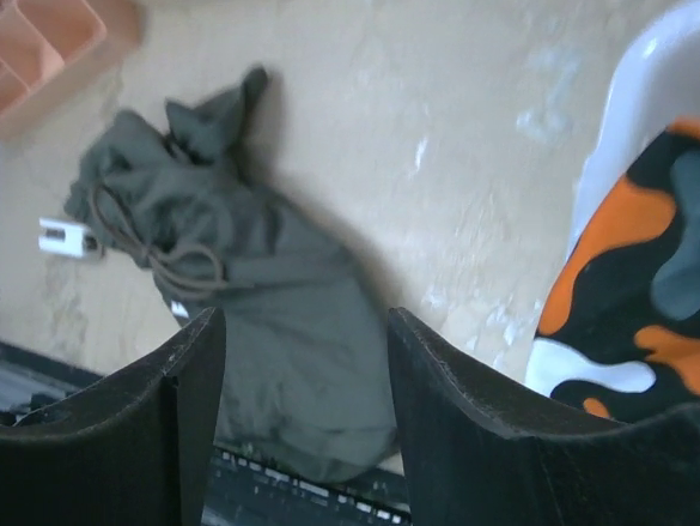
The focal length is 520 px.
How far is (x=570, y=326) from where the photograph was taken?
200 millimetres

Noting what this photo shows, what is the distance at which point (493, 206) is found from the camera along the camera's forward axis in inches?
13.60

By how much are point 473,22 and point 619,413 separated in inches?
10.71

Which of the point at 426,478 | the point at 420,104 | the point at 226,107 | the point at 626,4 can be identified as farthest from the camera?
the point at 226,107

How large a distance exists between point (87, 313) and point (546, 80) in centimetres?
53.6

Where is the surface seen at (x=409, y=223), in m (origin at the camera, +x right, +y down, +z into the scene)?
(0.042, -0.028, 0.376)

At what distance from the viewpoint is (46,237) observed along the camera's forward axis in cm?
59.3

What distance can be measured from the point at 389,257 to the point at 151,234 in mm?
187

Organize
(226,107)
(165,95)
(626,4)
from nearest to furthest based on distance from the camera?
(626,4) < (226,107) < (165,95)

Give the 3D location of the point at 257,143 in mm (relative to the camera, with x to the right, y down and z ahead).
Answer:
(-81, -105, 451)

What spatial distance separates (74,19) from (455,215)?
483mm

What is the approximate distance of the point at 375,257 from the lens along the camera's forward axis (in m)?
0.391

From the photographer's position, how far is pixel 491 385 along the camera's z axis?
3.53 inches

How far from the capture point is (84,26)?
1.839 ft

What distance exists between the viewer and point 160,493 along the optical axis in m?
0.082

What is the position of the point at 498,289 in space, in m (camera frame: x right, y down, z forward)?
(0.095, 0.017, 0.344)

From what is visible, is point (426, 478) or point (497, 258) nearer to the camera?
point (426, 478)

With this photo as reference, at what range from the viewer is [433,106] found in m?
0.366

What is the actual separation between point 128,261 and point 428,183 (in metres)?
0.352

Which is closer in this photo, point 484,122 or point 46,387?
point 484,122

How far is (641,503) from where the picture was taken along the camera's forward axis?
4.2 cm

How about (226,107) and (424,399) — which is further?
(226,107)

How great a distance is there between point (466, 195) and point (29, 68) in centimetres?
54.9
